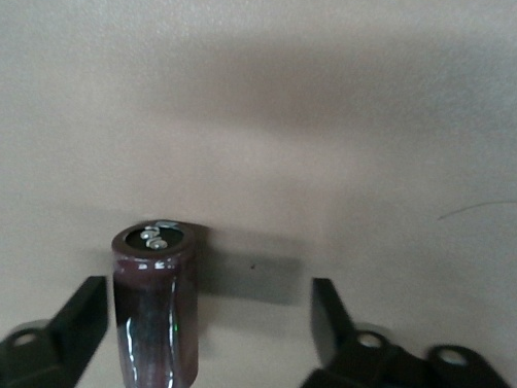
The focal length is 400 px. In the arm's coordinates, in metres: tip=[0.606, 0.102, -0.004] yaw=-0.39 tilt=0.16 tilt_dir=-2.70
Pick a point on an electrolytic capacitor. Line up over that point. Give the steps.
Electrolytic capacitor: at (157, 315)
Spot straight below the gripper: (208, 304)
Gap right in the image ≈ -0.013 m
Gap up in the image ≈ 0.012 m, after correcting for the viewing angle (in raw pixels, the point is below the landing spot)
Image right, in the arm's axes = (cos(yaw), sin(yaw)) = (cos(-0.39), sin(-0.39)) = (0.925, -0.380)
Image up, in the arm's axes = (-sin(yaw), cos(yaw)) = (0.380, 0.925)
Move = gap right × image right + gap up × image up = -0.013 × (0.925, -0.380) + 0.012 × (0.380, 0.925) = (-0.007, 0.016) m
New position = tip + move = (0.606, 0.102) + (-0.007, 0.016) = (0.599, 0.118) m
Distance to move = √((-0.007)² + 0.016²) = 0.017 m
Lined up before moving (within 0.02 m)? 0.017 < 0.02, so yes
